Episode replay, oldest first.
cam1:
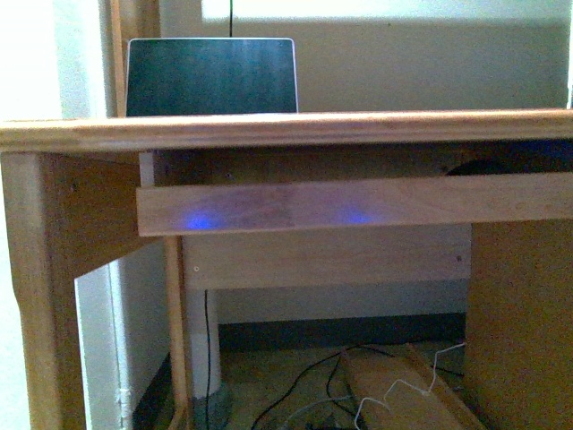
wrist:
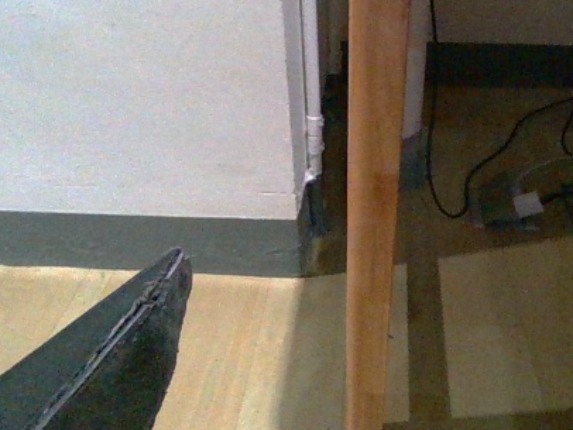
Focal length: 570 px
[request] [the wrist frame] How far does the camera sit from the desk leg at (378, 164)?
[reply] 0.422 meters
